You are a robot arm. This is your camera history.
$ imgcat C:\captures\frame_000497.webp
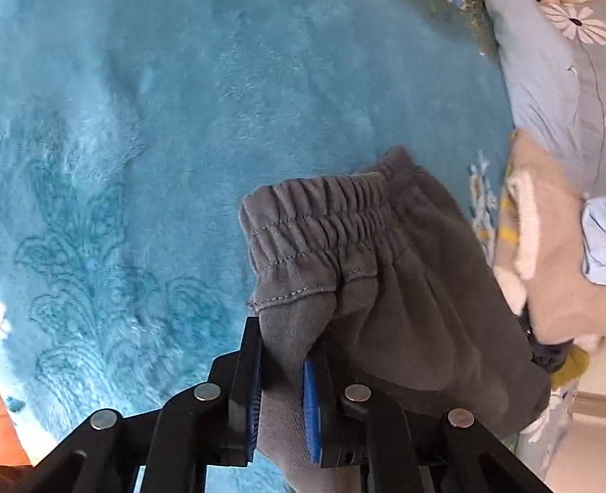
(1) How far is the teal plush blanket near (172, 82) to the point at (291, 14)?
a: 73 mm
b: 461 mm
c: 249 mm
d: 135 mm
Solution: d
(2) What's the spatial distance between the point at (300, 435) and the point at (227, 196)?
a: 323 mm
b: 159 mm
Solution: b
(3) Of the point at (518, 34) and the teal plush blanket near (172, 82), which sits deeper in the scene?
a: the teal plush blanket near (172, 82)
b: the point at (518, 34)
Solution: b
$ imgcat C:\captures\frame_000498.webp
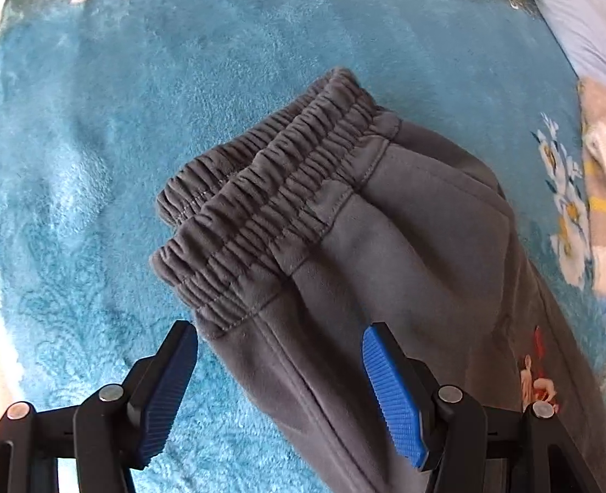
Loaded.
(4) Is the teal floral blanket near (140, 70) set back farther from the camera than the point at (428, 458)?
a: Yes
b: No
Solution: a
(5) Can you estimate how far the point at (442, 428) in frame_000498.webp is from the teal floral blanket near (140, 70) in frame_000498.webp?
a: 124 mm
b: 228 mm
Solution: b
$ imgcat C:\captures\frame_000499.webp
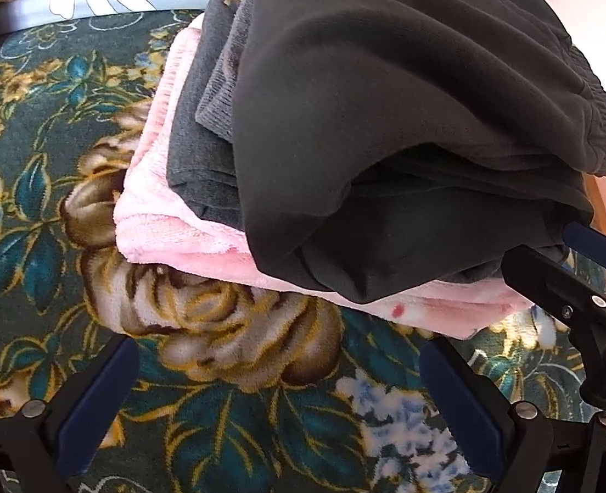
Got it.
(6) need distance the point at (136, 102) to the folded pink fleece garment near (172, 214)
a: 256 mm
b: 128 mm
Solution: b
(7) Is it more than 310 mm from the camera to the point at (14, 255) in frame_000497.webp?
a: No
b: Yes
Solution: a
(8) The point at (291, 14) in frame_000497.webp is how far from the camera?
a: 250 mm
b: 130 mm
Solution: a
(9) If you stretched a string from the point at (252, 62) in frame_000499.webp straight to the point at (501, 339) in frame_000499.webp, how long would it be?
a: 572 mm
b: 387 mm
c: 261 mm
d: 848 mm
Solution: c
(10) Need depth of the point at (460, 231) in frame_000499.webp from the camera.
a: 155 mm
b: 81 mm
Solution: a
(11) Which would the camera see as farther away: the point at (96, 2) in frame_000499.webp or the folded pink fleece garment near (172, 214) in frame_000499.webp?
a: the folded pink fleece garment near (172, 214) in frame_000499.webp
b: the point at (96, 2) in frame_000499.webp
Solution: b
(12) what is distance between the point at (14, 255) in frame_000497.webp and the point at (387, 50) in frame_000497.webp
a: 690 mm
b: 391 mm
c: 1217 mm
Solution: b
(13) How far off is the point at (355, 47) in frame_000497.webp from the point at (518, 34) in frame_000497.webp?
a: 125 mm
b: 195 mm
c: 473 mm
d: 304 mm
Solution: c
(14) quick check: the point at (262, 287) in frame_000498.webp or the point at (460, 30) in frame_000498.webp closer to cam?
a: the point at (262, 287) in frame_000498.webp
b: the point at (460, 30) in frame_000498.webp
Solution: a
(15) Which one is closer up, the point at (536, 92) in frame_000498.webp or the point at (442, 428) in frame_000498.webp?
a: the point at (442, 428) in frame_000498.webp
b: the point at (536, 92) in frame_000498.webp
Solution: a
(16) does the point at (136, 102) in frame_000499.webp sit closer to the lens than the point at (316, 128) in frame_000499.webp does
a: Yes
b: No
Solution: b
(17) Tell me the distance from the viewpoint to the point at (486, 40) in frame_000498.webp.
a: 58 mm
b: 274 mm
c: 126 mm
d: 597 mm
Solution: b
